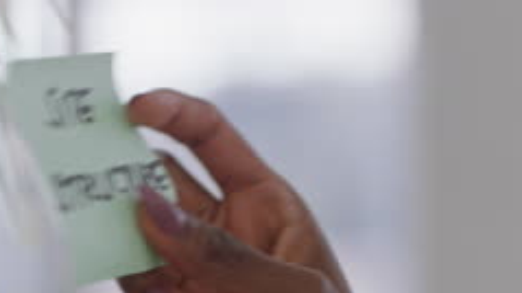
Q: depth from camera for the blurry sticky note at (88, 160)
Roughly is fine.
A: 72 centimetres
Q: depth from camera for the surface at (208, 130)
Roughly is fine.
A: 85 centimetres
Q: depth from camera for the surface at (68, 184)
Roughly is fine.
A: 71 centimetres
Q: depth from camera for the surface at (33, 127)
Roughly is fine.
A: 71 centimetres
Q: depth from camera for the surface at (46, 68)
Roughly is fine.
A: 71 centimetres
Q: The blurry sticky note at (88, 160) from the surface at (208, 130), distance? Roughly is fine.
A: 13 centimetres
